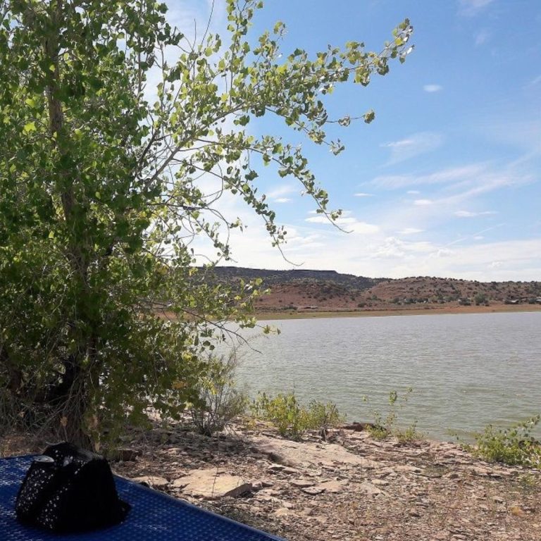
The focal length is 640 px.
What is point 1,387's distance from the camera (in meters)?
5.21

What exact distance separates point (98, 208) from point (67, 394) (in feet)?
5.62

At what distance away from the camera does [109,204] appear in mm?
4121

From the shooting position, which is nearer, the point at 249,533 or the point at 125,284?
the point at 249,533

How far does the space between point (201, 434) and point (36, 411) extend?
132 inches

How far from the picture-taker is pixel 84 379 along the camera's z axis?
5.16 m

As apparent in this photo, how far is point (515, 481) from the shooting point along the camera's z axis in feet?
23.9

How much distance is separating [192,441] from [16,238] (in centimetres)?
422

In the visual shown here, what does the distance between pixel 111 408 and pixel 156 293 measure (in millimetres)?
1030

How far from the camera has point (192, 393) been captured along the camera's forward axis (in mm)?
4898

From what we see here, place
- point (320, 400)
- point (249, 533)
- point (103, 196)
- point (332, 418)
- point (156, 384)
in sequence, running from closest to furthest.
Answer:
point (249, 533)
point (103, 196)
point (156, 384)
point (332, 418)
point (320, 400)

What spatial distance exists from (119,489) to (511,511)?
367 cm

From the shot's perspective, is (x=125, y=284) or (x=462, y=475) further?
(x=462, y=475)

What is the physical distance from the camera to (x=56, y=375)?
5.48 metres

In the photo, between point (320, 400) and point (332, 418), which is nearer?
point (332, 418)

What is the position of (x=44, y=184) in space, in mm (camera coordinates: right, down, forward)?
(-1558, -595, 4441)

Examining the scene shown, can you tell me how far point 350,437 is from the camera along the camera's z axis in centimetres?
970

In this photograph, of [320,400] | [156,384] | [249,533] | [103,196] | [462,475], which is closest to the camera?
[249,533]

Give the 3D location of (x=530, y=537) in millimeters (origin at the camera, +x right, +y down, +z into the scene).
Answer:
(2061, 2117, 5098)

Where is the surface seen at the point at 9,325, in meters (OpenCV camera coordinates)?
(-1.99, 0.42, 4.90)

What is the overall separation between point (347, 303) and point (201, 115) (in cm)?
7326

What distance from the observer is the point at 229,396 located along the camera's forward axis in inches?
360

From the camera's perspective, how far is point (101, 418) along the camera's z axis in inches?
200
